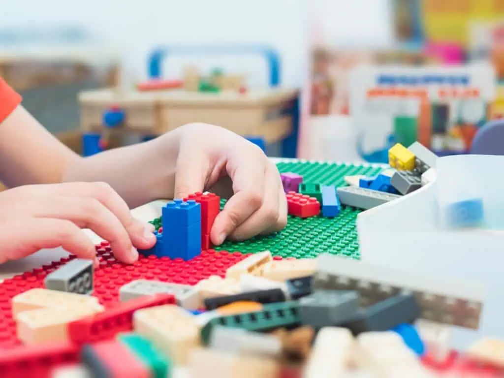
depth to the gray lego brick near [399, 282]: 44.9 centimeters.
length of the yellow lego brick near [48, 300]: 4.1 centimeters.
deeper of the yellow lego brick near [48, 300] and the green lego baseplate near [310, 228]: The green lego baseplate.
